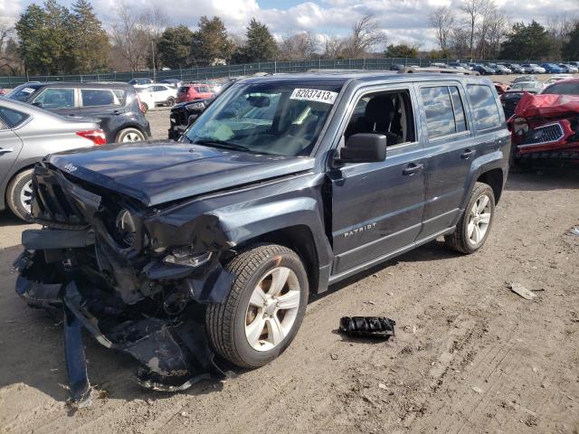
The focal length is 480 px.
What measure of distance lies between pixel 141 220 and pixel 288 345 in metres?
1.43

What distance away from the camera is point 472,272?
5105mm

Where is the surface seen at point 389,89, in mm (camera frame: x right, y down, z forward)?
(860, -1101, 4160)

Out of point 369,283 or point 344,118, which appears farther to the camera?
point 369,283

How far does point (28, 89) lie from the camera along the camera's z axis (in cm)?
1210

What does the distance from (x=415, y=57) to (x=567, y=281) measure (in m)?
68.2

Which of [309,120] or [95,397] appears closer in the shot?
[95,397]

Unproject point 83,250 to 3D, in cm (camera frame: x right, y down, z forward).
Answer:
(-144, 24, 339)

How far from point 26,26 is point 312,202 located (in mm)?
64738

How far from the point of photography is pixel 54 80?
4506 cm

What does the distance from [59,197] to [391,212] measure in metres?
2.63

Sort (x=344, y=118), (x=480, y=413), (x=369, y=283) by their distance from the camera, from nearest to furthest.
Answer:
(x=480, y=413) < (x=344, y=118) < (x=369, y=283)

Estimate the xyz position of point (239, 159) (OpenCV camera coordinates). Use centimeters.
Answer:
(-36, -41, 345)

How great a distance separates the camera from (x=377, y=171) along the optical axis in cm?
390

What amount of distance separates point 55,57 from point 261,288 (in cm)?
6217

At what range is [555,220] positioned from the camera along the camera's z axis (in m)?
7.00

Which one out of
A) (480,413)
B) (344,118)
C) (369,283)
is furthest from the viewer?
(369,283)

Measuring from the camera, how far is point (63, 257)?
3512 mm

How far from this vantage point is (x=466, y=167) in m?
4.95

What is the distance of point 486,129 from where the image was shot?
5258 mm

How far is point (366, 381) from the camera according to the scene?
3.22 meters

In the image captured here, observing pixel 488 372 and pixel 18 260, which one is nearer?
pixel 488 372

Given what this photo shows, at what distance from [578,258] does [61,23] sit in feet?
208
